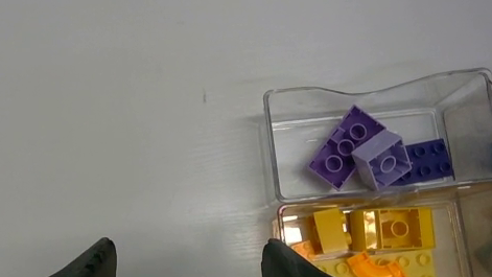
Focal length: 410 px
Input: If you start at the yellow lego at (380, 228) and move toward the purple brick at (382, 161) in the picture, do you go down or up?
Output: up
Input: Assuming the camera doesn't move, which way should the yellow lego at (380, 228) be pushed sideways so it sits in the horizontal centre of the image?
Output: left
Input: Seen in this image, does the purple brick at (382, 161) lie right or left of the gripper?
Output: right
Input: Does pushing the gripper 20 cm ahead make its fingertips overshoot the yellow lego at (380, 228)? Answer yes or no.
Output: yes
